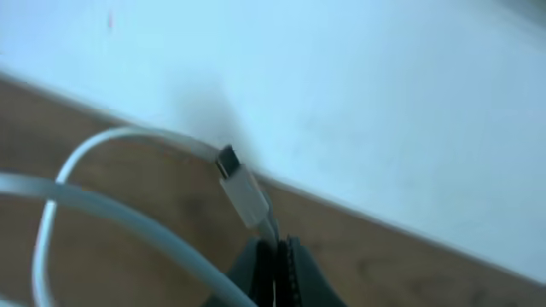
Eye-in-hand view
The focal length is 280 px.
From where the picture was taken, the point at x=37, y=110 is about 406 mm away.
The range from the camera to the point at x=464, y=139 is 367 mm.
Seen from the camera, of the point at x=78, y=218 and the point at x=502, y=284 the further one is the point at x=502, y=284.
Looking at the point at x=468, y=271 and the point at x=305, y=40, the camera sits closer to the point at x=305, y=40.
Seen from the camera, the point at x=414, y=186 lies at a depth of 446 mm.
From the point at x=502, y=284 to the point at x=468, y=271 it is 82 mm.
